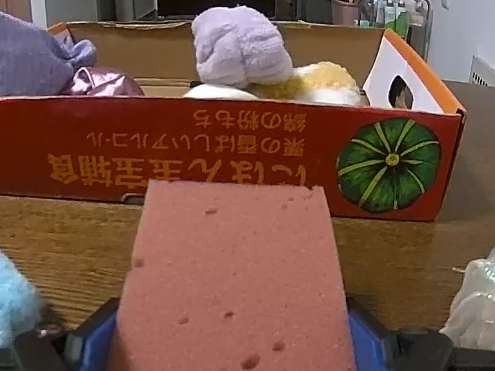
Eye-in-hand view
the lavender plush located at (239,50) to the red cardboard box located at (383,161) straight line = 0.104 metres
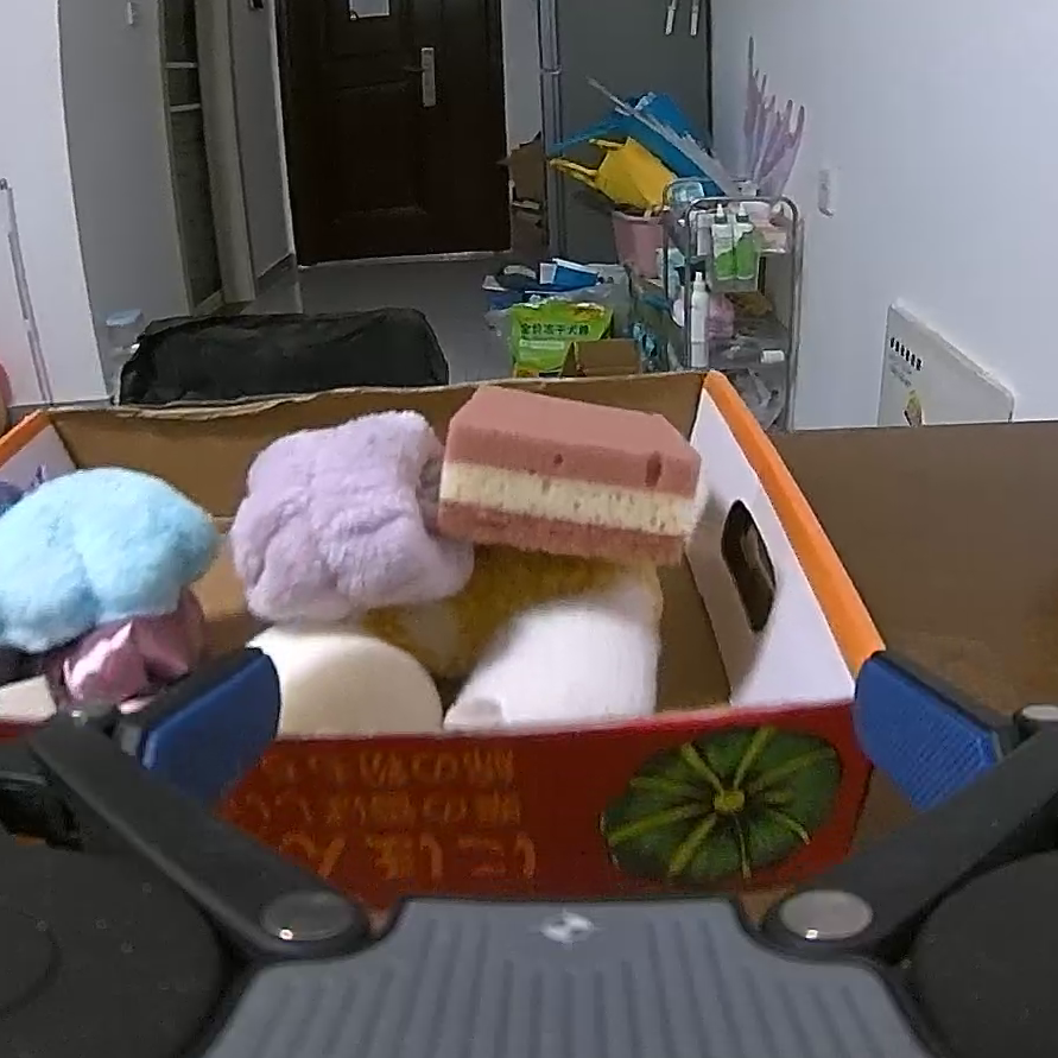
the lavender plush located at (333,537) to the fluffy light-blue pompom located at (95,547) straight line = 0.090 metres
